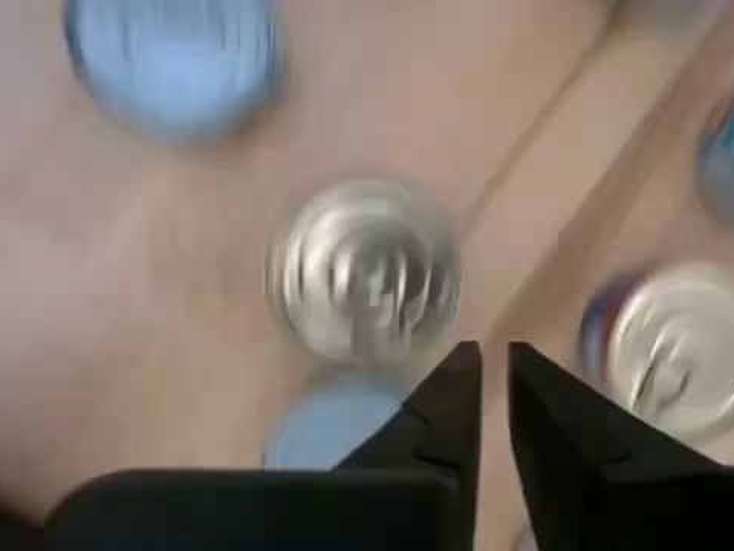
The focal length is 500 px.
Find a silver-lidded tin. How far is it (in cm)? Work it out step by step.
Position in the image: (363, 276)
Endpoints: (314, 354), (418, 195)
Apparent span = √((418 − 314)² + (354 − 195)²) = 190 px
Real span ≈ 8.3 cm
Distance = focal length × real span / apparent span = 500 × 8.3 / 190 = 21.8 cm
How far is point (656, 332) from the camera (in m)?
0.233
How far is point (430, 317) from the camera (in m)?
0.222
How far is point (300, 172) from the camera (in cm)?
24.9
